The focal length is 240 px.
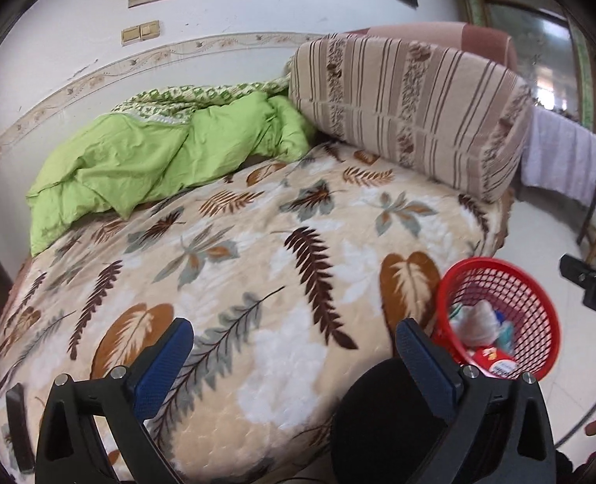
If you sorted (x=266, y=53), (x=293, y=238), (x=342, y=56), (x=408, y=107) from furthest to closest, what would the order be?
(x=266, y=53) → (x=342, y=56) → (x=408, y=107) → (x=293, y=238)

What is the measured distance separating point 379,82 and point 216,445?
0.768 metres

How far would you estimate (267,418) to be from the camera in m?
0.179

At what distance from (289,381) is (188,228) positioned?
37.6 cm

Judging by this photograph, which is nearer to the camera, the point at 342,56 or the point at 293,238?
the point at 293,238

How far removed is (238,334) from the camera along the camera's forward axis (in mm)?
245

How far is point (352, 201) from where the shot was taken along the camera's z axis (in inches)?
18.49

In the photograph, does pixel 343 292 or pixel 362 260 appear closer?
pixel 343 292

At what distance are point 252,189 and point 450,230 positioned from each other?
0.457 meters

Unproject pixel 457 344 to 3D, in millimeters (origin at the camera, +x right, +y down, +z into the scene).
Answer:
(166, 104, 193)

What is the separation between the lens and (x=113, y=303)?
11.61 inches

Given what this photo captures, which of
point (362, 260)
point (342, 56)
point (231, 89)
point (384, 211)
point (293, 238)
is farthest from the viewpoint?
point (231, 89)

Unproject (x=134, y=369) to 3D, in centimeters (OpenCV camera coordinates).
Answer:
(-5.8, 4.5, 6.1)

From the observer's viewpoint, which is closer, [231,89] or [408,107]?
[408,107]

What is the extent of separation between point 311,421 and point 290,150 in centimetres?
69.8

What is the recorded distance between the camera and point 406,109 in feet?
1.611

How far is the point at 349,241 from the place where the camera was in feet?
1.184

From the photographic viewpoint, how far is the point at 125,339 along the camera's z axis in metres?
0.236

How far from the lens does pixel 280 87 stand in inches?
31.70

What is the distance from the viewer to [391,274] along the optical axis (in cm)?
29.9

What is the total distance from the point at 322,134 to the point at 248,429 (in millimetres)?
941

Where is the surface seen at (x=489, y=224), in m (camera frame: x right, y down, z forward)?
(0.415, -0.042, 0.397)

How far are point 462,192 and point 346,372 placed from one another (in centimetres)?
49.1
